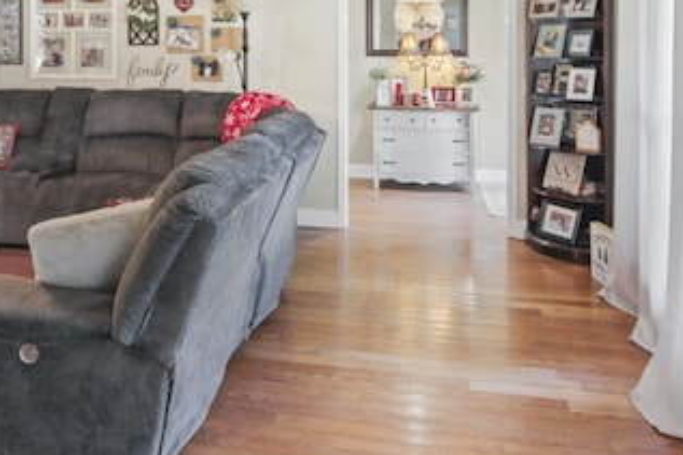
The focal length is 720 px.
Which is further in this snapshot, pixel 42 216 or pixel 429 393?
pixel 42 216

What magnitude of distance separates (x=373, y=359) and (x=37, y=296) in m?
1.62

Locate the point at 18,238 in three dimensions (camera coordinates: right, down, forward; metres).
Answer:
(-2.31, 0.07, 5.04)

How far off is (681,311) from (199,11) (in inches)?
173

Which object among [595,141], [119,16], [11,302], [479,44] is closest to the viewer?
[11,302]

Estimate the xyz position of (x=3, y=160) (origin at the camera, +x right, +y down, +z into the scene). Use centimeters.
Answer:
(-260, -51, 536)

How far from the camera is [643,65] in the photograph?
3525mm

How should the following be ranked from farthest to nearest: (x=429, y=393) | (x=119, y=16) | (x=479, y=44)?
(x=479, y=44) → (x=119, y=16) → (x=429, y=393)

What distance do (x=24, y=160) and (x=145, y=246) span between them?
12.8 feet

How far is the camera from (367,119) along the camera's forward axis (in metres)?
8.19

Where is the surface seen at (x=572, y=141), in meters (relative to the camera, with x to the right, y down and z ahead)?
(1.54, -0.59, 4.94)

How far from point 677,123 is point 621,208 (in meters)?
1.16

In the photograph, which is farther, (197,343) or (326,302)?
(326,302)

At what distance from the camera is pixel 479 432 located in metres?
2.71

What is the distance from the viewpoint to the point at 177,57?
5889 millimetres

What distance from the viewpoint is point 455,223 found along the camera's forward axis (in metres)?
6.14

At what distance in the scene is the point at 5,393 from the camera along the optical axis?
213cm

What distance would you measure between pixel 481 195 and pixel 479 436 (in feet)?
16.0

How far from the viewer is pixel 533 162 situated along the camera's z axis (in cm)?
530

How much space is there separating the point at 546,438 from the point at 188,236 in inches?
60.4

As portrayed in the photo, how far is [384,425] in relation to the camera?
2729 mm

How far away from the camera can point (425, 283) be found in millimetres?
4465
